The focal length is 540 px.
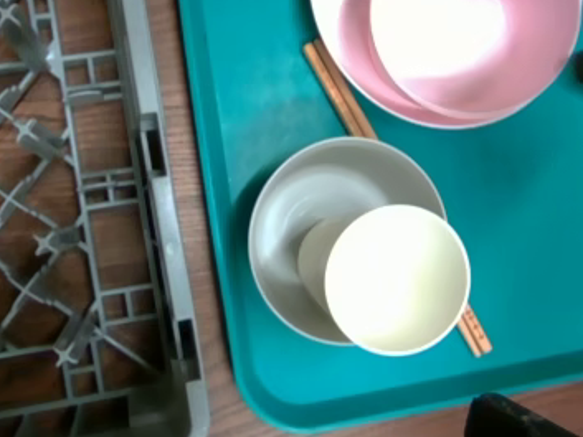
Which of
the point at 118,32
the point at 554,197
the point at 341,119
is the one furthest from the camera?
the point at 554,197

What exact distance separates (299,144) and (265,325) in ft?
0.40

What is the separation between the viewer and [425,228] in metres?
0.28

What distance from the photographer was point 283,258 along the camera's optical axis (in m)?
0.35

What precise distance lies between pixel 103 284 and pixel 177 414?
0.09 meters

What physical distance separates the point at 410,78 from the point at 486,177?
0.09 metres

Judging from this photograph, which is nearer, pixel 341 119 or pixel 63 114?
pixel 63 114

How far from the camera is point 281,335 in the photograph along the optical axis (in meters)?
0.35

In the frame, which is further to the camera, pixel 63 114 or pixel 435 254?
pixel 63 114

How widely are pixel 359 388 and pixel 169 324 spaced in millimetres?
147

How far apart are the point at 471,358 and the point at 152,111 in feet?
0.93

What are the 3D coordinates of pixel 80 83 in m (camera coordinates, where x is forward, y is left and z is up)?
(0.310, 0.128, 0.082)

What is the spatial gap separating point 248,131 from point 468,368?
0.22m

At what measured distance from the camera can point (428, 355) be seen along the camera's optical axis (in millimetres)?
383

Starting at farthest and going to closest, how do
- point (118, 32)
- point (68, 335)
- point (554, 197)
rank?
point (554, 197) > point (68, 335) > point (118, 32)

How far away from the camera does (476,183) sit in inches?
15.39

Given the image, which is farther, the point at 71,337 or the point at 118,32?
the point at 71,337

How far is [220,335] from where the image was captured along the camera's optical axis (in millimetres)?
346

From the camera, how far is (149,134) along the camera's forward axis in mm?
252

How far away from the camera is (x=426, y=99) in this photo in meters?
0.36

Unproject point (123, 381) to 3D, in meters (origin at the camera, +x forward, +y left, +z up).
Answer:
(0.315, 0.103, -0.100)

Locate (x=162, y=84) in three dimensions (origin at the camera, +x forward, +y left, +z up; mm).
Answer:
(334, 82, 85)

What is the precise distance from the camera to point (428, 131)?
0.38 metres
